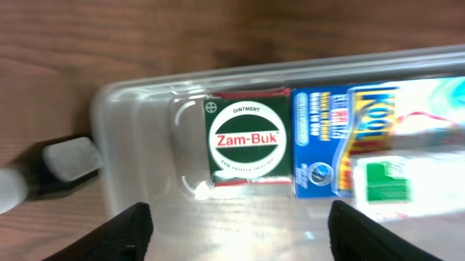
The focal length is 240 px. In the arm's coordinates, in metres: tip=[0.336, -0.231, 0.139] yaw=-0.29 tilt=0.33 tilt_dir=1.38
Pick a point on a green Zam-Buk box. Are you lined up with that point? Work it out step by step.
Green Zam-Buk box: pixel (248, 122)
Going straight down, the gripper lands at: (237, 163)
Gap right in the image ≈ 0.008 m
Gap up in the image ≈ 0.029 m
Image right, in the arm's axes = (cos(yaw), sin(yaw)) = (cos(-0.29), sin(-0.29)) = (0.958, -0.286)
Image up, in the arm's axes = (-sin(yaw), cos(yaw)) = (0.286, 0.958)
Move = gap right · image right + gap up · image up = 0.008 · (0.958, -0.286) + 0.029 · (0.286, 0.958) = (0.016, 0.025) m
New position = tip + move = (0.336, -0.231) + (0.016, 0.025) = (0.352, -0.206) m
Length of the move = √(0.016² + 0.025²) = 0.030 m
Lined up (within 0.02 m)? 0.030 ≥ 0.02, so no
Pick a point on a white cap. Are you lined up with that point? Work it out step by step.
White cap: pixel (13, 185)
Going straight down, the gripper lands at: (237, 163)
Gap right in the image ≈ -0.148 m
Gap up in the image ≈ -0.011 m
Image right, in the arm's axes = (cos(yaw), sin(yaw)) = (cos(-0.29), sin(-0.29)) = (0.958, -0.286)
Image up, in the arm's axes = (-sin(yaw), cos(yaw)) = (0.286, 0.958)
Move = gap right · image right + gap up · image up = -0.148 · (0.958, -0.286) + (-0.011) · (0.286, 0.958) = (-0.145, 0.032) m
New position = tip + move = (0.336, -0.231) + (-0.145, 0.032) = (0.191, -0.199) m
Length of the move = √((-0.145)² + 0.032²) = 0.148 m
Lined up (within 0.02 m)? 0.148 ≥ 0.02, so no
